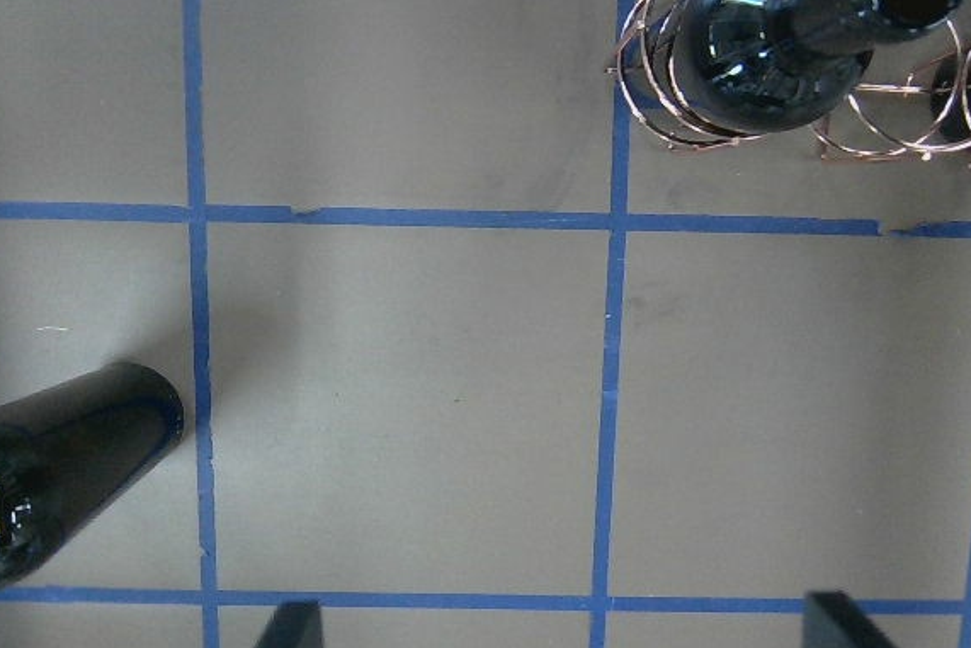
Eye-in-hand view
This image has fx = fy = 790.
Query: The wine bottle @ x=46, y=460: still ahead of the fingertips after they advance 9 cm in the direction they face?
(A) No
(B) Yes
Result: (B)
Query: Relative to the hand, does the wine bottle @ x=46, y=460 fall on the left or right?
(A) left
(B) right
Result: (A)
